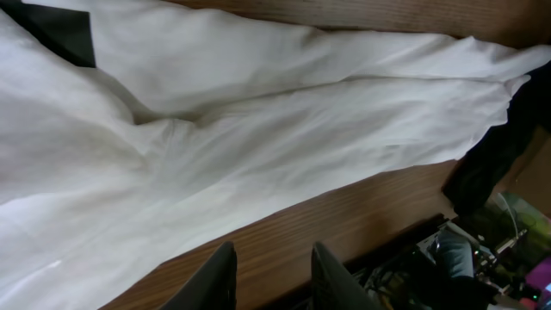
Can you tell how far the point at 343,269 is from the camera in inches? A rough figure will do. 3 inches
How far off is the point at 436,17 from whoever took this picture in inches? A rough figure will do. 9 inches
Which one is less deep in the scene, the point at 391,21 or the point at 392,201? the point at 391,21
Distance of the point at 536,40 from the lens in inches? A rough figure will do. 14 inches
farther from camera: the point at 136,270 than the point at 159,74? yes
